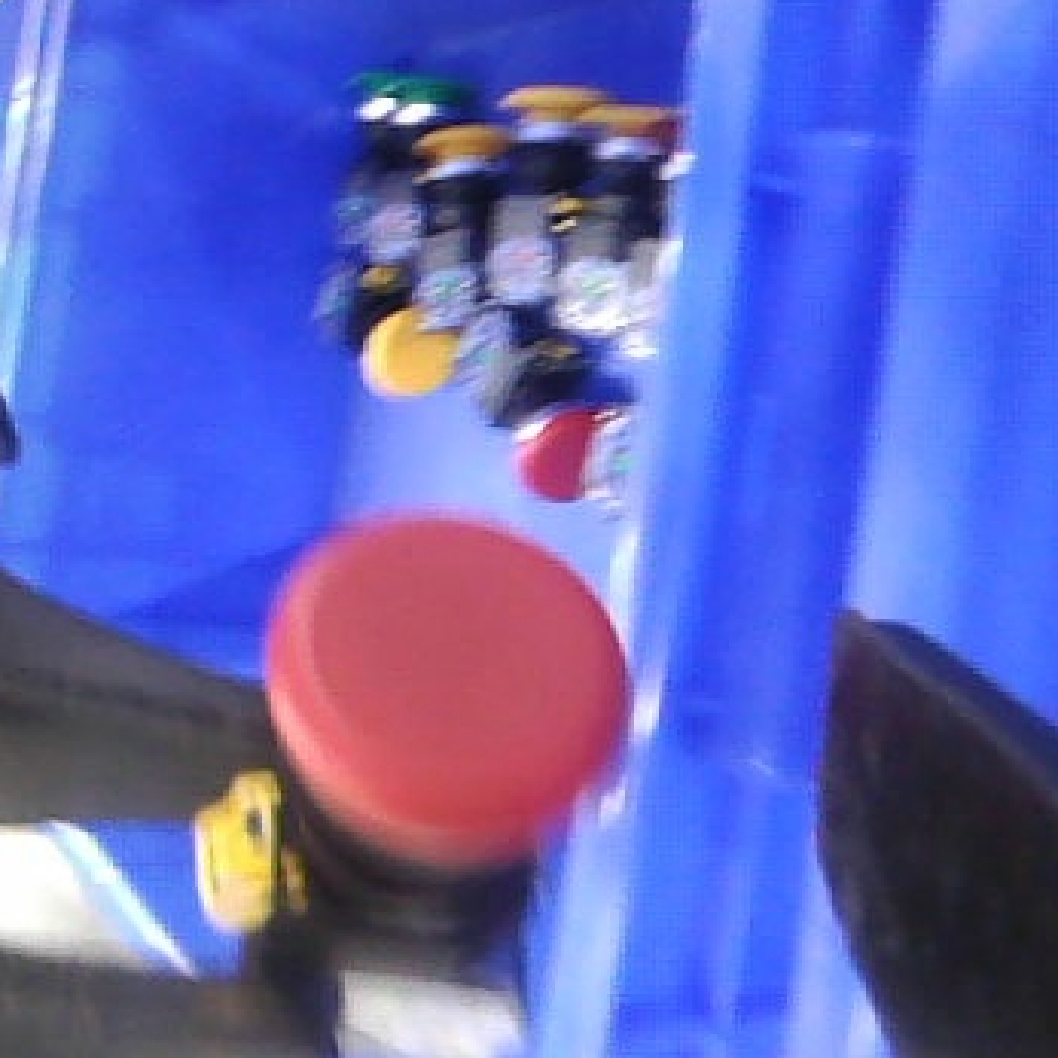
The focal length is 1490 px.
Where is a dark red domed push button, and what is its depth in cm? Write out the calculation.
Position in the image: (446, 672)
Endpoints: (269, 692), (626, 692)
Span in the image = 626 - 269 = 357 px
Real span: about 3.4 cm
Depth = focal length * real span / span in the image = 1490 * 3.4 / 357 = 14.2 cm
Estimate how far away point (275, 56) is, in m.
0.615
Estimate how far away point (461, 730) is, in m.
0.138
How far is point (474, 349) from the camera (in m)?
0.507
